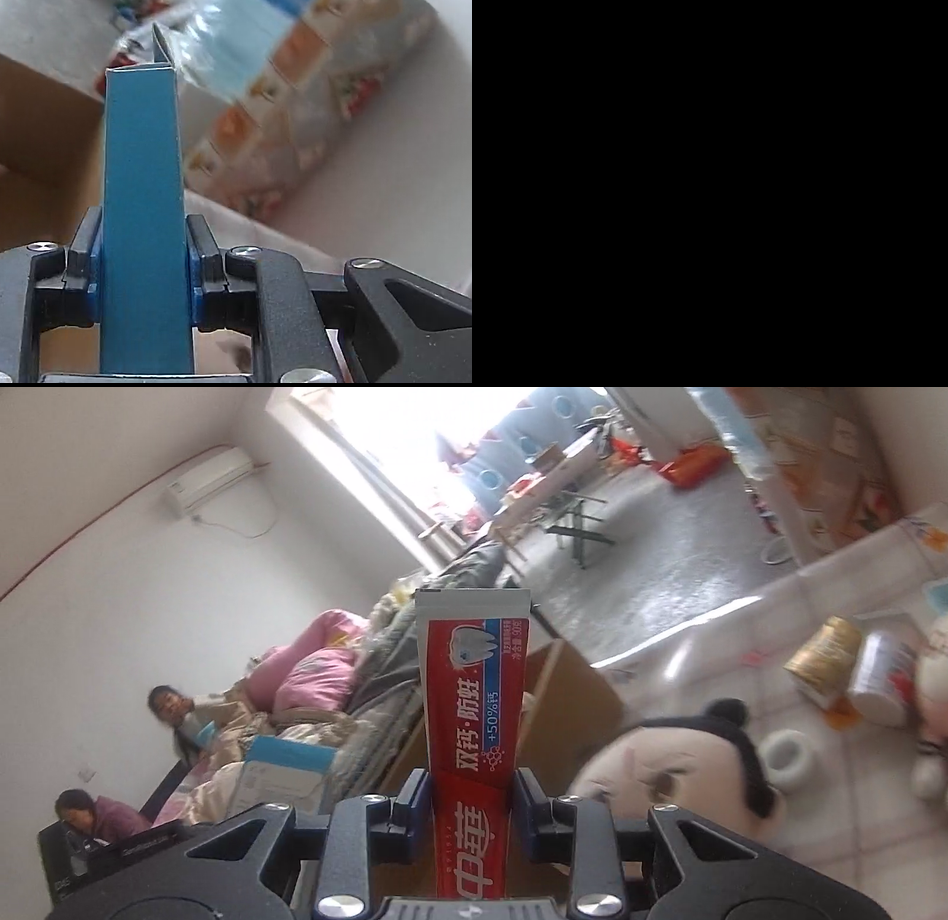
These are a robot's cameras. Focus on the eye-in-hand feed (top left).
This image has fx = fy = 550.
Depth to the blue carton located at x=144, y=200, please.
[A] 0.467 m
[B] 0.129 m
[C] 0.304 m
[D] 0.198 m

B

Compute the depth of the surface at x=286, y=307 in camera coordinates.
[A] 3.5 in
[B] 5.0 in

A

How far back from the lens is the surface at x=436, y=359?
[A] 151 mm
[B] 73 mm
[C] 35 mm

B

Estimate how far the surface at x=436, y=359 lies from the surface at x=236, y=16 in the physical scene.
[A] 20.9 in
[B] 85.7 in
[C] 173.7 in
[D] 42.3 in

D

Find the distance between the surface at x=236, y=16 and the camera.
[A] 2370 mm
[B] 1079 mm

B

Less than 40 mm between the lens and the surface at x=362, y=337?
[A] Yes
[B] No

B

